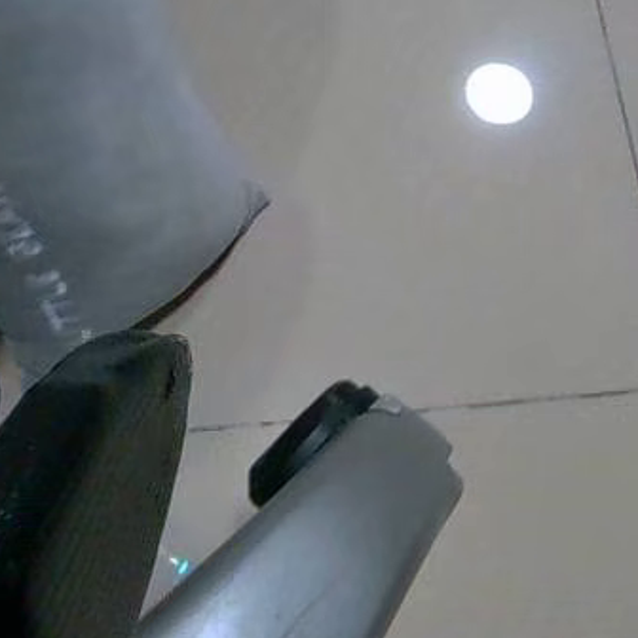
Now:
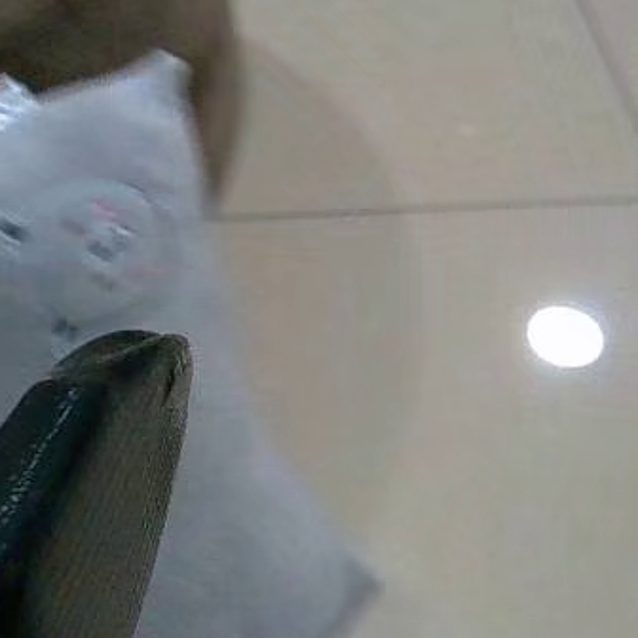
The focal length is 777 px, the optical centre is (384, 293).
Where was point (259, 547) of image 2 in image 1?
[196, 144]
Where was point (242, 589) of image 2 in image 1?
[182, 173]
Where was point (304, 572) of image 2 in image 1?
[230, 175]
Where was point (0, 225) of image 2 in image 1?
out of view
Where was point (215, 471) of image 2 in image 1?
[164, 75]
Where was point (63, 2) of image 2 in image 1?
out of view
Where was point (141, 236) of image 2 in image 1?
out of view
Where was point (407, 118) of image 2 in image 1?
out of view
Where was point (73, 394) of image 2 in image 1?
on the gripper
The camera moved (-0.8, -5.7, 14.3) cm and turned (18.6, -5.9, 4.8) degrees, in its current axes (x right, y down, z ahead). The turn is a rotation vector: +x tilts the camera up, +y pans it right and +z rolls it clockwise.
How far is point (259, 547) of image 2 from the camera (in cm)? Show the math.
Match in image 1: (196, 144)
Lens distortion: small
With the camera's turn undone = (196, 144) rotated by (-18.6, 5.9, -4.8) degrees = (279, 412)
Parallax in y = 412 - 547 = -135 px
Pixels from centre = 412 - 293 = 119 px
Depth = (focal length * move down - pixels from centre * move ahead) / parallax = (777 * (-5.7) - 119 * 14.3) / (-135) = (-4428.9 - 1701.7) / (-135) = -6130.6 / (-135) = 45.4 cm
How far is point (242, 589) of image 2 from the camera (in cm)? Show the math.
Match in image 1: (182, 173)
Lens distortion: small
With the camera's turn undone = (182, 173) rotated by (-18.6, 5.9, -4.8) degrees = (267, 441)
Parallax in y = 441 - 589 = -148 px
Pixels from centre = 441 - 293 = 148 px
Depth = (focal length * move down - pixels from centre * move ahead) / parallax = (777 * (-5.7) - 148 * 14.3) / (-148) = (-4428.9 - 2116.4) / (-148) = -6545.3 / (-148) = 44.2 cm
